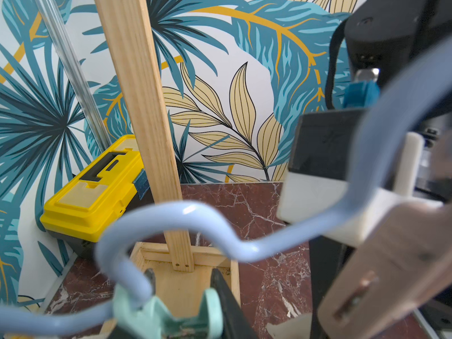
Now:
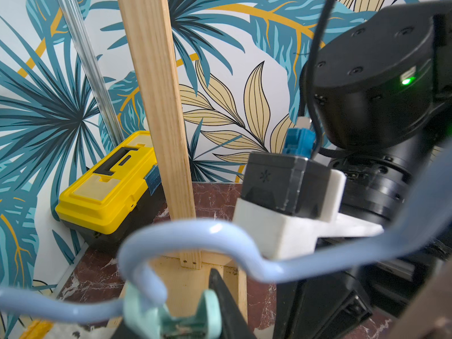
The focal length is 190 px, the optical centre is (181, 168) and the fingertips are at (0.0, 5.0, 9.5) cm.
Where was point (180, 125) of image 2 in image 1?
[165, 126]
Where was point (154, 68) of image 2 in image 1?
[135, 69]
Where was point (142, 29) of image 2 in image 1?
[121, 30]
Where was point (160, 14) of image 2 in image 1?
[139, 14]
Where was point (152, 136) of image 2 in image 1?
[137, 138]
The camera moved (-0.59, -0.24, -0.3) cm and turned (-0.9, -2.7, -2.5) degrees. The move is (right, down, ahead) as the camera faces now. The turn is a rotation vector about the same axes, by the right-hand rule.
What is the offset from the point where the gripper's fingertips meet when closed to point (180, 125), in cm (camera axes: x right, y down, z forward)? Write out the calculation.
In image 1: (165, 126)
Lens distortion: small
With the camera's turn undone = (165, 126) rotated by (0.9, 2.7, 2.5) degrees = (176, 123)
Disparity in x = 176 - 180 = -4 px, too small to triangulate
Depth by eye ~ 24.4 cm
Right of the camera ~ -0.1 cm
Down from the camera ~ -5.1 cm
From the fingertips = (right, down, depth) - fingertips = (-0.1, -5.1, 24.4) - (0.0, 5.0, 9.5) = (-0.1, -10.1, 14.9) cm
Would closing now pinch that exact spot? no
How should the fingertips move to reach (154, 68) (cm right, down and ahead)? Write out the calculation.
In image 1: (135, 69)
Lens distortion: small
With the camera's turn undone = (135, 69) rotated by (0.9, 2.7, 2.5) degrees = (148, 64)
Disparity in x = 148 - 154 = -6 px, too small to triangulate
Depth by eye ~ 21.1 cm
Right of the camera ~ -3.0 cm
Down from the camera ~ -10.3 cm
From the fingertips = (right, down, depth) - fingertips = (-3.0, -10.3, 21.1) - (0.0, 5.0, 9.5) = (-3.0, -15.3, 11.6) cm
Would closing now pinch that exact spot? no
